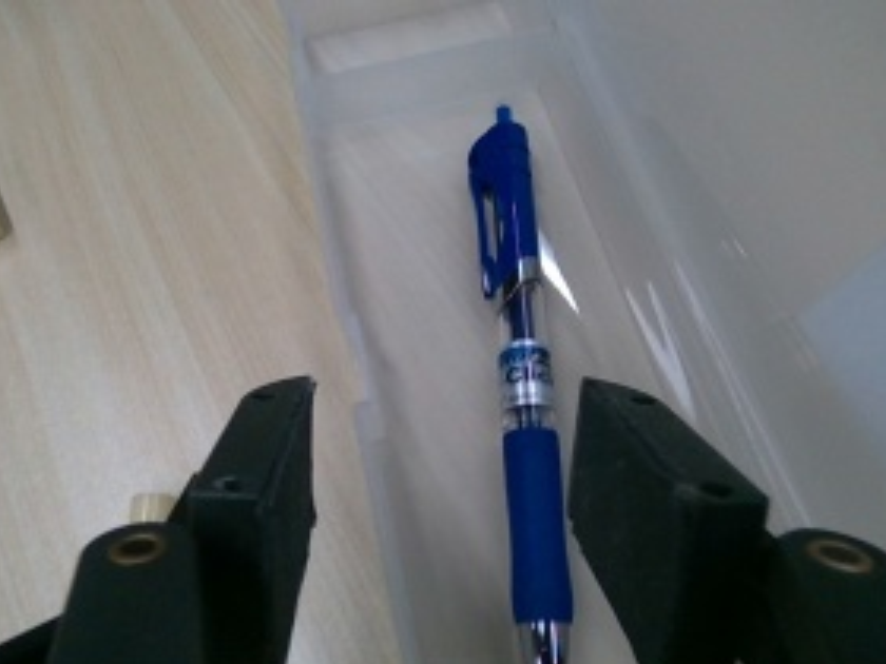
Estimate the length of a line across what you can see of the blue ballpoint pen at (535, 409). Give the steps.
Physical span ≈ 1.1 cm
Edges: (503, 413), (553, 408)
Span in the image = √((553 − 503)² + (413 − 408)²) = 50 px
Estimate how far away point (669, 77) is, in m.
0.155
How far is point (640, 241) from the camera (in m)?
0.174
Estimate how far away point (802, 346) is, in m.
0.120
